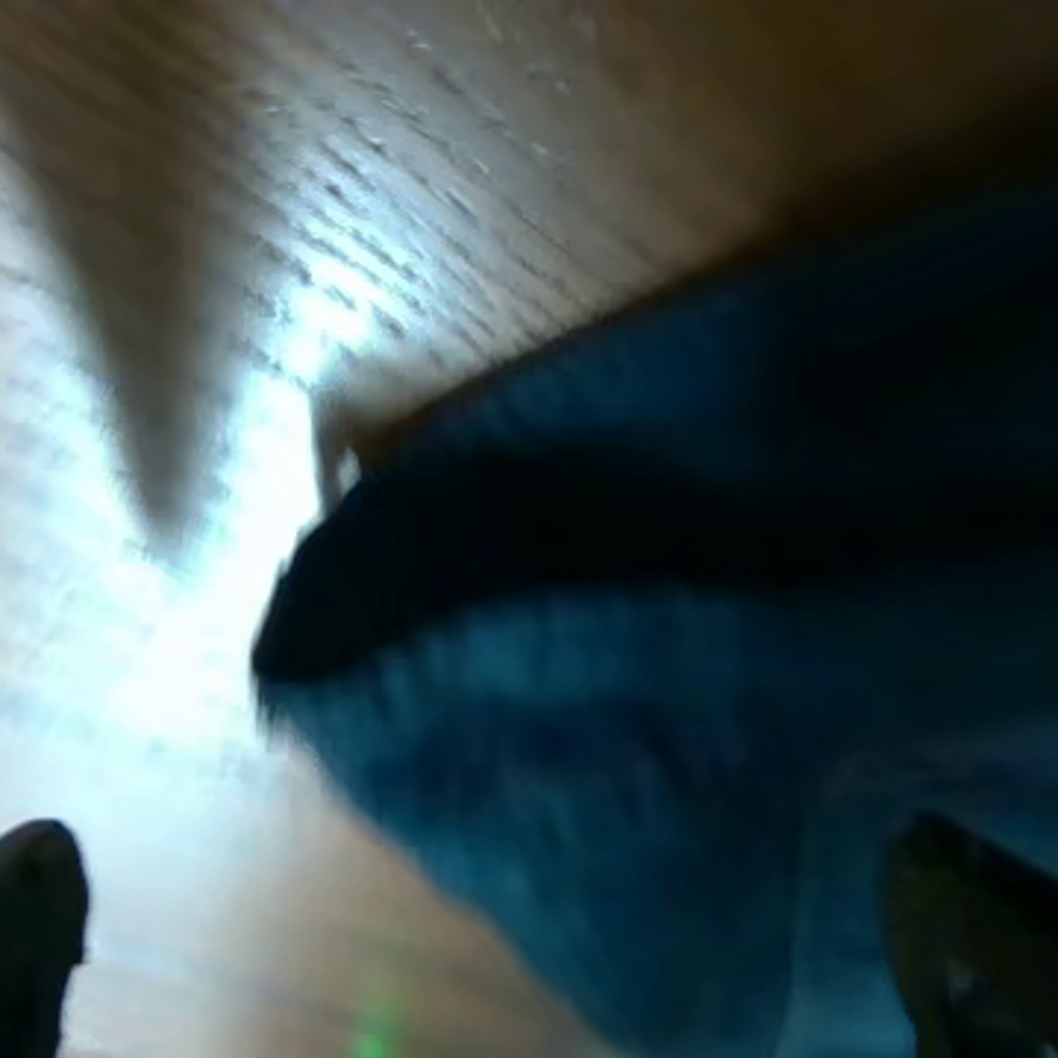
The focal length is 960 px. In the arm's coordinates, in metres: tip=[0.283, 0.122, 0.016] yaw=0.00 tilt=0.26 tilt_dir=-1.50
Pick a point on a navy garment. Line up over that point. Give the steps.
Navy garment: pixel (924, 530)
Going straight down, the gripper lands at: (472, 646)
Gap right in the picture: about 0.050 m
Gap up in the picture: about 0.021 m
Picture right, in the arm's axes = (cos(yaw), sin(yaw)) = (cos(0.00), sin(0.00)) = (1.000, 0.000)
Picture up, in the arm's axes = (-sin(yaw), cos(yaw)) = (0.000, 1.000)
Move = gap right * picture right + gap up * picture up = 0.050 * (1.000, 0.000) + 0.021 * (0.000, 1.000) = (0.050, 0.021) m
Goal = tip + move = (0.283, 0.122) + (0.050, 0.021) = (0.333, 0.143) m
Distance to move = sqrt(0.050^2 + 0.021^2) = 0.054 m
Lined up already (within 0.02 m)? 0.054 >= 0.02, so no
